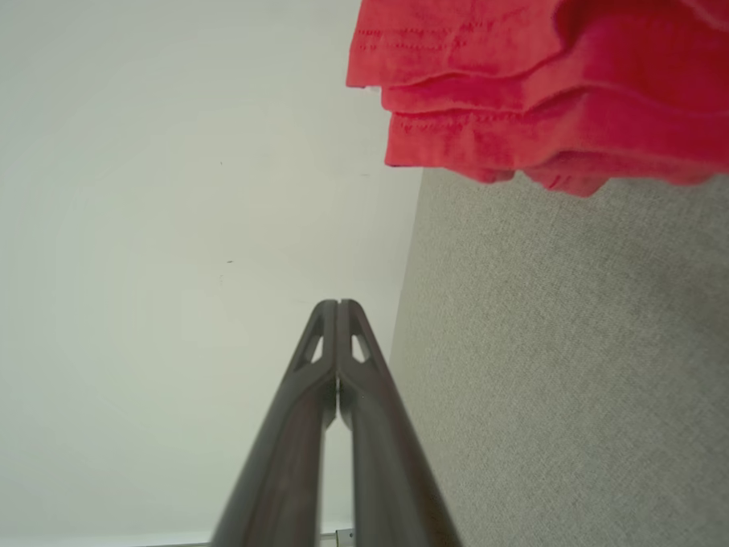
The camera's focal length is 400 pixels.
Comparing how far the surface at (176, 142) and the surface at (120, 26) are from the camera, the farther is the surface at (176, 142).
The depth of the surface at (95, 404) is 29 in.
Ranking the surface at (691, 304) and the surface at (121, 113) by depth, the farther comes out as the surface at (121, 113).
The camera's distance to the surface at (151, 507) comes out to 38 in.
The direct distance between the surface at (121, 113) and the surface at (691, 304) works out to 23 in.
